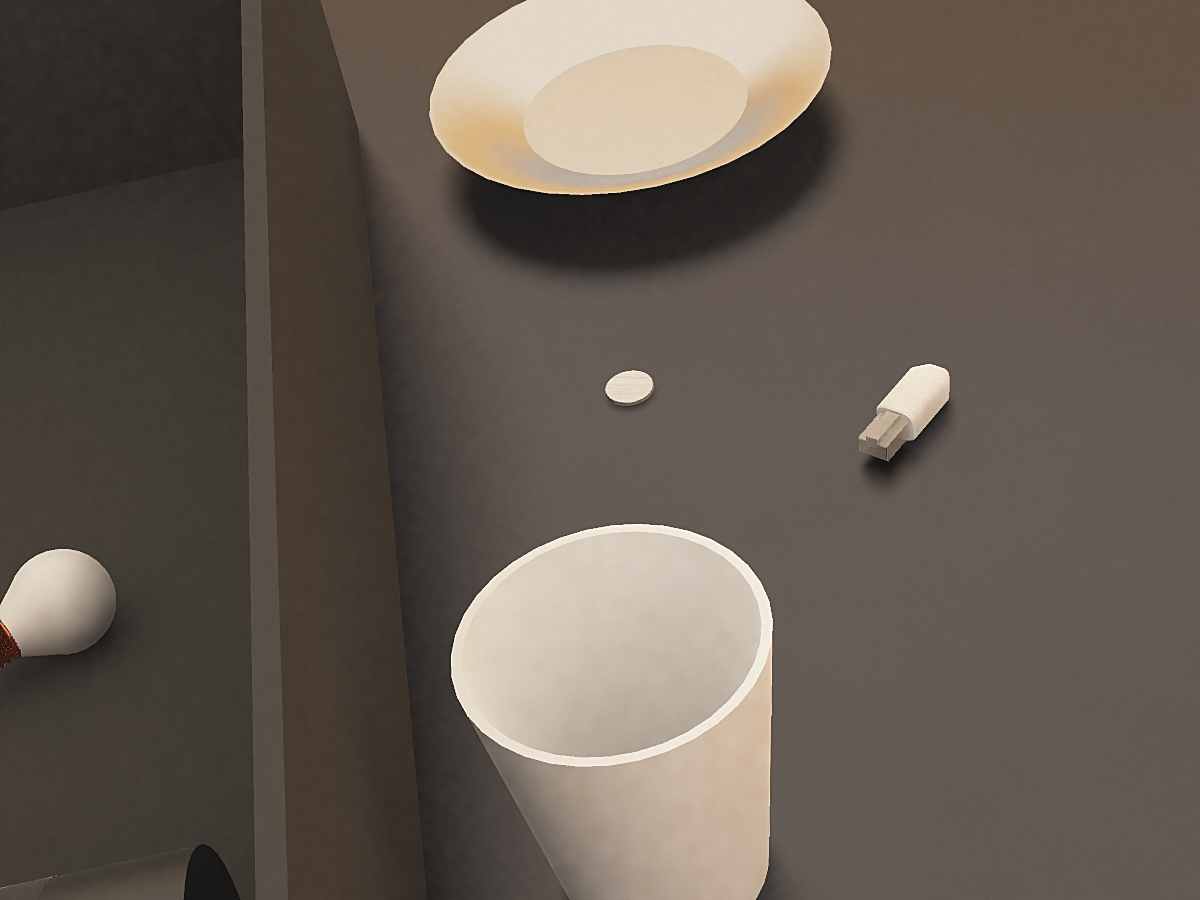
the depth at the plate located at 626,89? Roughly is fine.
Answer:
97 cm
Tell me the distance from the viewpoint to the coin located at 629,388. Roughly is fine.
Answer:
82 cm
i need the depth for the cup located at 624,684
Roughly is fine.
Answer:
66 cm
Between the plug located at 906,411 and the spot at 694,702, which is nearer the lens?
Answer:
The spot at 694,702
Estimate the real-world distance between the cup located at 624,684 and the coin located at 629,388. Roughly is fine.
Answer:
19 cm
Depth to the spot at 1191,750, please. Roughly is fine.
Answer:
66 cm
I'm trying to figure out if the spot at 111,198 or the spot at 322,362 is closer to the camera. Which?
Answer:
The spot at 322,362
